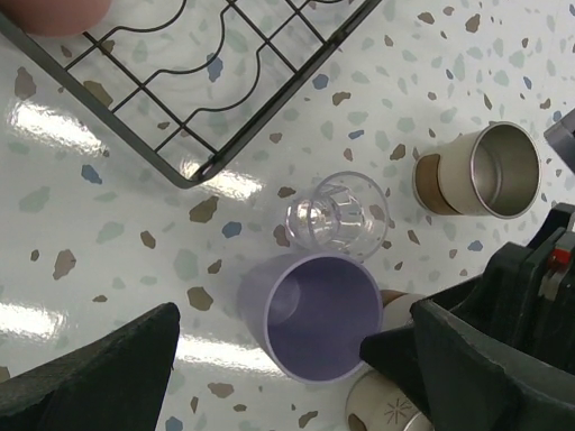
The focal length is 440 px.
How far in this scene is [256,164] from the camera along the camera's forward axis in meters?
0.351

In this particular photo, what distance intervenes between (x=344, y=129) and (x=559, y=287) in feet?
0.808

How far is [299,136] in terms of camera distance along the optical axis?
365 millimetres

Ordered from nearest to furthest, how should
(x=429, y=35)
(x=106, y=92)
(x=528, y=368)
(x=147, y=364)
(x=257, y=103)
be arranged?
(x=528, y=368), (x=147, y=364), (x=106, y=92), (x=257, y=103), (x=429, y=35)

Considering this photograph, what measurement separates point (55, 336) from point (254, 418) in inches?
6.25

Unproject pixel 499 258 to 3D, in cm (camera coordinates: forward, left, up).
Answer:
(16.7, -8.4, -1.7)

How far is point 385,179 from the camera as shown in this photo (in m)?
0.393

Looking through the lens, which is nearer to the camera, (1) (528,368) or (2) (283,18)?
(1) (528,368)

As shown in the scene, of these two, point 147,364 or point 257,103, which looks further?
point 257,103

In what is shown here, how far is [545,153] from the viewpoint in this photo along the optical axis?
468 millimetres

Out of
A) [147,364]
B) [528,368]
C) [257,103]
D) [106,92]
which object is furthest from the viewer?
[257,103]

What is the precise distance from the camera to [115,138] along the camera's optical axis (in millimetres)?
316

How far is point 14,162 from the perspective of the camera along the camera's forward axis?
29.5 cm

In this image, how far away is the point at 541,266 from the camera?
0.532 feet

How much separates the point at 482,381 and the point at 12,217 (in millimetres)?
304

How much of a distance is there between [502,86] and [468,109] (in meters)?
0.055

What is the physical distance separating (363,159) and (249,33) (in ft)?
0.455

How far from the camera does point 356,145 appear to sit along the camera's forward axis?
383 millimetres

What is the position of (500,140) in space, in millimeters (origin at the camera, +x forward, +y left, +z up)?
(364, -183, 64)

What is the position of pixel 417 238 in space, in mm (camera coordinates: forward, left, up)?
(404, -122, -22)

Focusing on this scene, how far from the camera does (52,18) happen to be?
10.24 inches

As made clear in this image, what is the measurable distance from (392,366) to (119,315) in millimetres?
193

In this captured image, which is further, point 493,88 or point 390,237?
point 493,88
